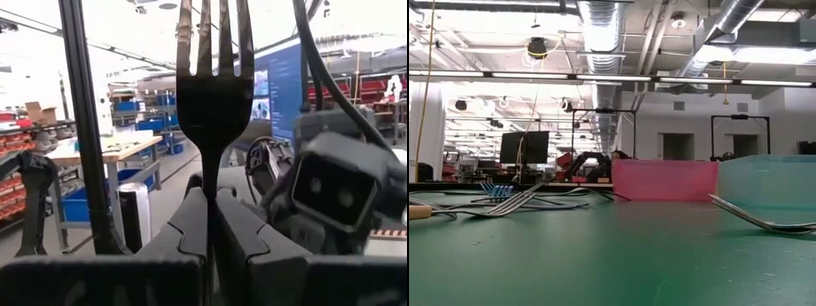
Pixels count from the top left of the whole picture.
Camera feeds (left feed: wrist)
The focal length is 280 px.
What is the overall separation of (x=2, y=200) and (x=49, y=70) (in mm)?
1999

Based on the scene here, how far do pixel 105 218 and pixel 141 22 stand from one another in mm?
4806

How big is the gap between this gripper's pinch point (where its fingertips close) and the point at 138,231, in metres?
1.39

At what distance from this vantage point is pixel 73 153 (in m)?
2.17

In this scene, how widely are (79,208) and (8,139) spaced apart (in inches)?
62.06

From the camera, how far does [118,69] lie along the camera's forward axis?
494.9 centimetres

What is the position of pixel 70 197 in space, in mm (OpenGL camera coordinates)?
(-1143, -383, -2272)

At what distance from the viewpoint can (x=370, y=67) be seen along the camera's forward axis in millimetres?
5298

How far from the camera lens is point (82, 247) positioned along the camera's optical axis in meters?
2.49

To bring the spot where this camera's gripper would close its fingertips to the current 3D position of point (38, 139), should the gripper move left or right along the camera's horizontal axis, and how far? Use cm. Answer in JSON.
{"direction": "left", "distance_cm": 203.3}

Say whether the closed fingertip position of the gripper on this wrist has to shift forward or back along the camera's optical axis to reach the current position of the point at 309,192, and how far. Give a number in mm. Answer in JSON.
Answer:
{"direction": "forward", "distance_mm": 73}

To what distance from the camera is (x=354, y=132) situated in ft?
0.74

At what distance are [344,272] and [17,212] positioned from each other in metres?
3.89

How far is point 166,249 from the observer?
0.201 ft

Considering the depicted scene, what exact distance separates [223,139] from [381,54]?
631.7cm

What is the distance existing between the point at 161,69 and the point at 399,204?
5834 millimetres

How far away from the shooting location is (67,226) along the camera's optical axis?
223.8 centimetres

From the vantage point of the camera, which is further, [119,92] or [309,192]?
[119,92]

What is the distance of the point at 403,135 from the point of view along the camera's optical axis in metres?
5.20

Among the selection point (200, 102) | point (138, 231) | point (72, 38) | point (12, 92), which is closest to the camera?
point (200, 102)

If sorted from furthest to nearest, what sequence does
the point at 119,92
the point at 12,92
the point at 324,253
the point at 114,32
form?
the point at 119,92 → the point at 114,32 → the point at 12,92 → the point at 324,253

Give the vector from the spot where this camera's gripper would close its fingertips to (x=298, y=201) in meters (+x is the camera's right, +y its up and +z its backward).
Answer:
(0.061, -0.014, -0.078)

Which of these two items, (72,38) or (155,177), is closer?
(72,38)

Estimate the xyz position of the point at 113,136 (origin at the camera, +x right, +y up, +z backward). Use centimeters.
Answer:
(-97.8, 17.8, -289.7)

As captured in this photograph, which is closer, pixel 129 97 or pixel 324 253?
pixel 324 253

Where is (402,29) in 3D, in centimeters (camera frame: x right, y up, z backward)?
(348.8, 217.6, -509.1)

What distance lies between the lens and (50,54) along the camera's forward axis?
390.9 centimetres
